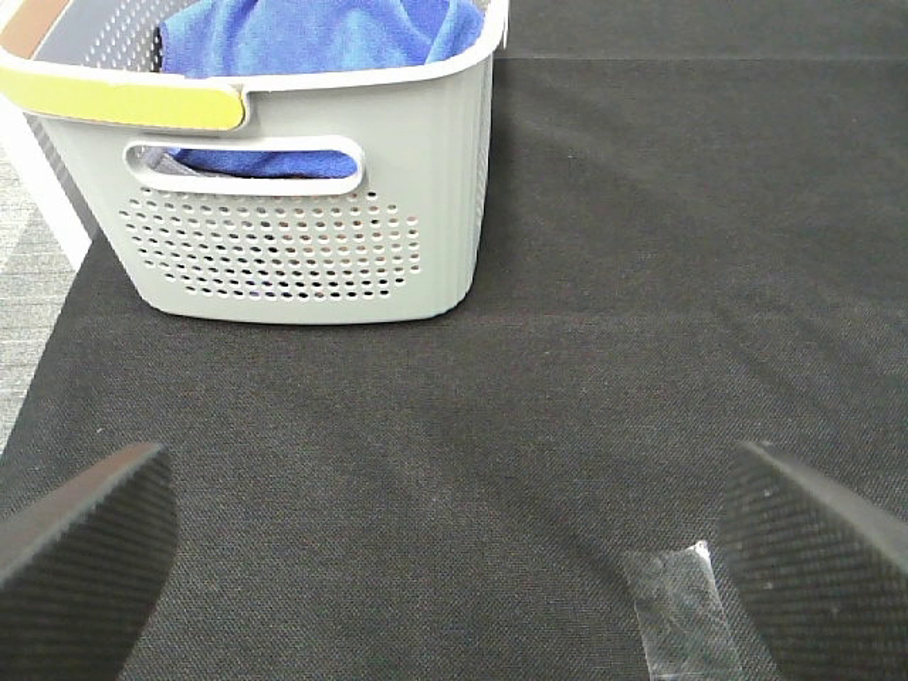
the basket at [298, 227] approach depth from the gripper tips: 299 millimetres
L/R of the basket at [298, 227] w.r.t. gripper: left
